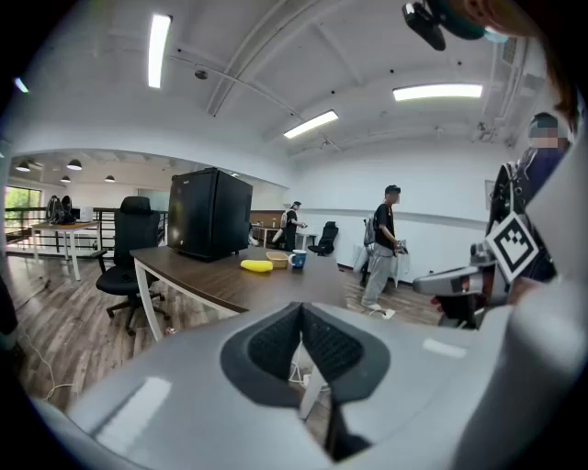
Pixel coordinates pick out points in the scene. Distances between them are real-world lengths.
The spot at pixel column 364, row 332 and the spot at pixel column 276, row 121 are 407.0 cm apart.
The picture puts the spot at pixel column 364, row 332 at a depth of 5.9 cm.
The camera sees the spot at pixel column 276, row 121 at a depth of 287.6 cm.
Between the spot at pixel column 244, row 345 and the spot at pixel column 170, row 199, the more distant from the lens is the spot at pixel column 170, row 199.
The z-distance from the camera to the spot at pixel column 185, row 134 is 211.4 cm.
